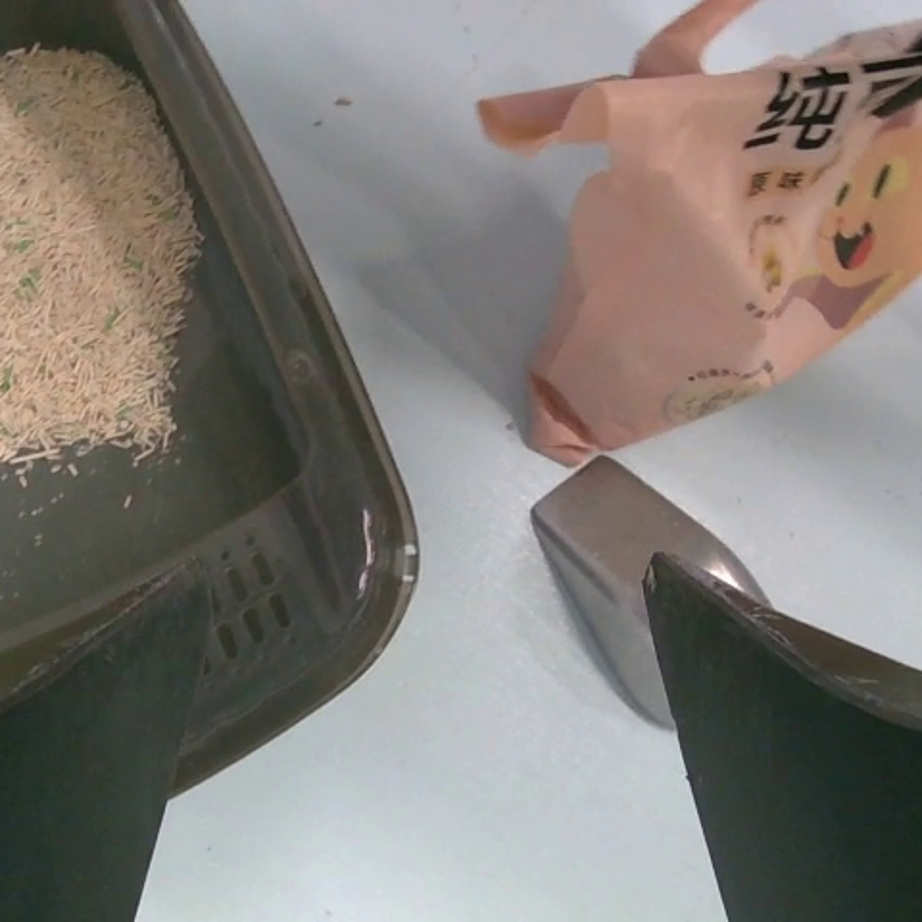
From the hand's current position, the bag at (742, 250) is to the right.
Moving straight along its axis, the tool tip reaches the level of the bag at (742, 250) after 13.5 centimeters.
